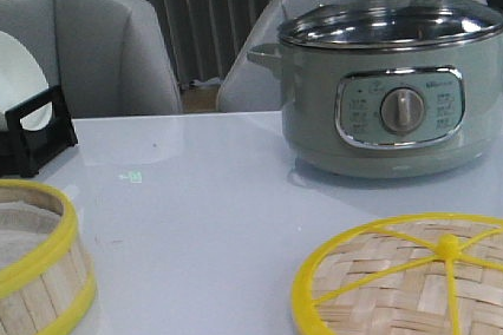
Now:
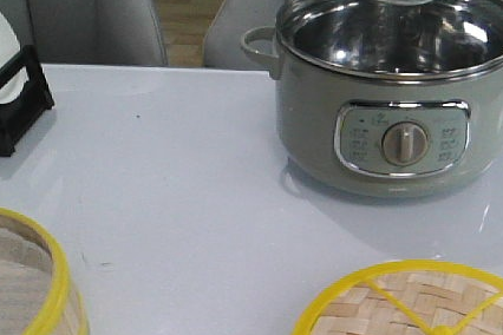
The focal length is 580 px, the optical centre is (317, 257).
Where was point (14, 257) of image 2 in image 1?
[28, 227]
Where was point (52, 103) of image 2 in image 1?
[75, 141]
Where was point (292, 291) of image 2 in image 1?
[299, 251]
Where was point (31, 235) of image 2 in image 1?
[45, 203]
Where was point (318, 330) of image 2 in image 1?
[325, 265]
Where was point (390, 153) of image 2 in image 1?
[388, 120]
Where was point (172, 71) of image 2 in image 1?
[188, 116]
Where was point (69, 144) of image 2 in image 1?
[89, 167]
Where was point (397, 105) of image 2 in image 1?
[392, 72]
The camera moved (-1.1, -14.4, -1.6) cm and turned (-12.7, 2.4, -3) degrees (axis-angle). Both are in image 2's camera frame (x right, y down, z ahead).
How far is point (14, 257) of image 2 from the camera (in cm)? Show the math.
In image 1: (28, 227)
Lens distortion: small
With the camera's turn undone = (28, 227) rotated by (12.7, -2.4, 3) degrees = (-10, 75)
Disparity in y = 75 - 257 = -182 px
Pixels from centre = 75 - 257 = -182 px
Depth = (focal length · move down - pixels from centre · move ahead) / disparity = (580 · (-14.4) - (-182) · (-1.6)) / (-182) = (-8352 - 291.2) / (-182) = -8643.2 / (-182) = 47.5 cm
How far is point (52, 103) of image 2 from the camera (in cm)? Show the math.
In image 1: (75, 141)
Lens distortion: small
With the camera's turn undone = (75, 141) rotated by (12.7, -2.4, 3) degrees = (36, -20)
Disparity in y = -20 - 103 = -123 px
Pixels from centre = -20 - 257 = -277 px
Depth = (focal length · move down - pixels from centre · move ahead) / disparity = (580 · (-14.4) - (-277) · (-1.6)) / (-123) = (-8352 - 443.2) / (-123) = -8795.2 / (-123) = 71.5 cm
